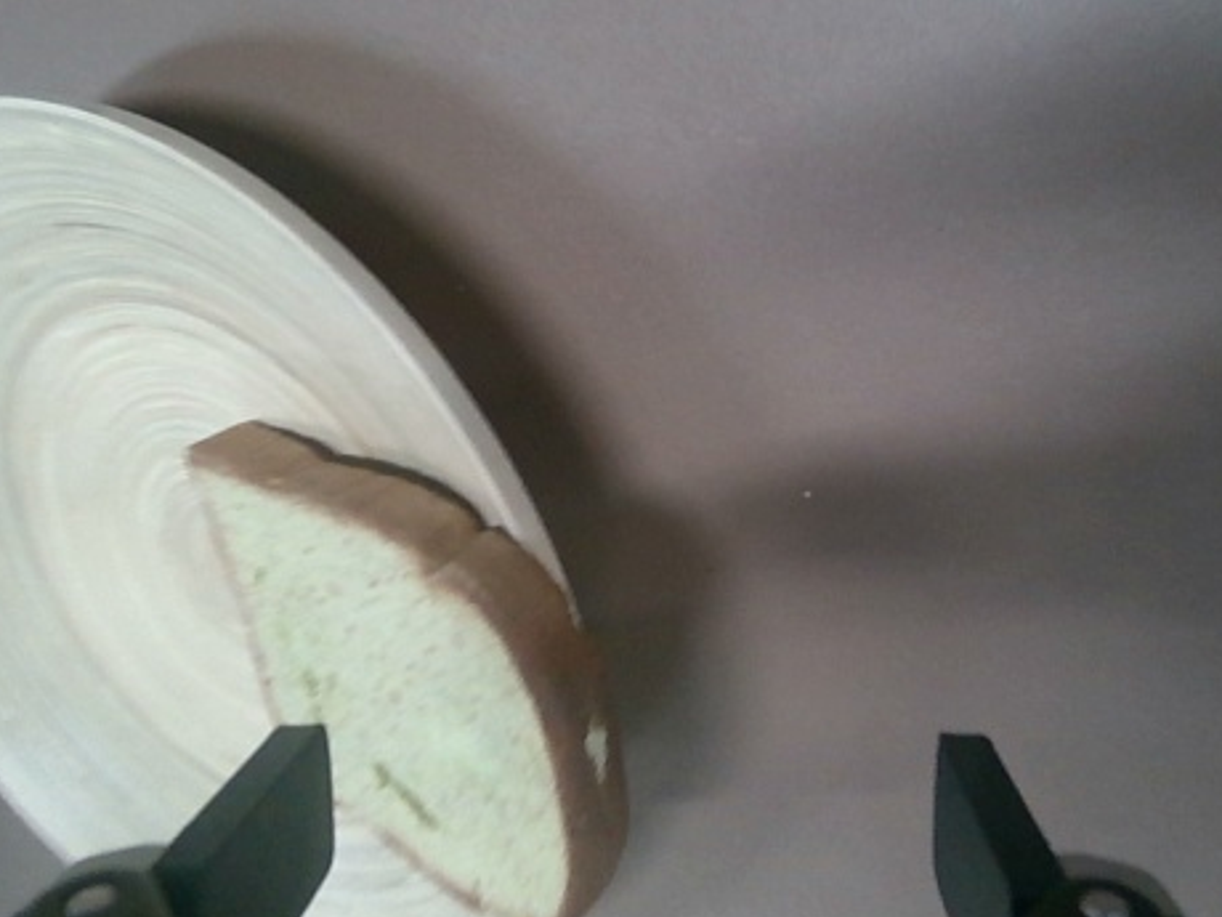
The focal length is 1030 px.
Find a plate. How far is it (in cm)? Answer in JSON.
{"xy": [86, 293], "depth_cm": 29.6}
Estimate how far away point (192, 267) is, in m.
0.268
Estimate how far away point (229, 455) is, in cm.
27.6
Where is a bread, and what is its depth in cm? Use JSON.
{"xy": [413, 631], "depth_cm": 24.4}
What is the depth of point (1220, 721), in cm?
22.0
